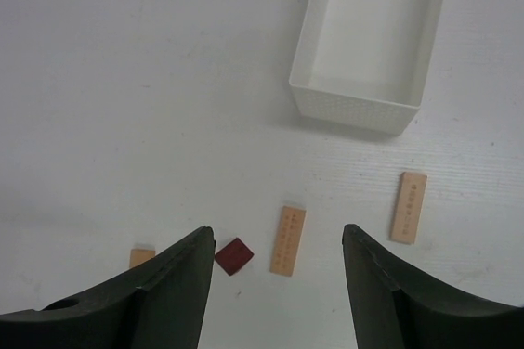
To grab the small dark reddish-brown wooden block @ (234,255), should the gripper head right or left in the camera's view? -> Left
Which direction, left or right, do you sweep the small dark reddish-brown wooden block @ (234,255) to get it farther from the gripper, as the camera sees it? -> Left
